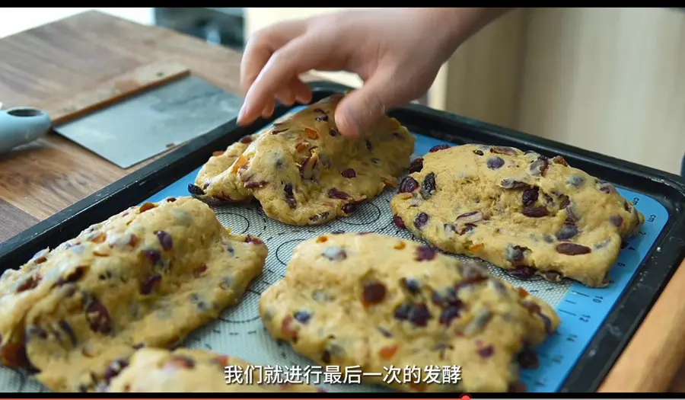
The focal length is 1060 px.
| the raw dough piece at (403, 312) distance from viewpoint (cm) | 54.3 |
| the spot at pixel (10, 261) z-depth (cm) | 60.4 |
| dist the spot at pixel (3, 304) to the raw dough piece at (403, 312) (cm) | 20.9 |
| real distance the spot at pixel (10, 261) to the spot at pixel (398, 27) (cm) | 27.6 |
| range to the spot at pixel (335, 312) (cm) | 55.6 |
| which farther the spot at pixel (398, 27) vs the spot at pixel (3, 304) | spot at pixel (398, 27) |
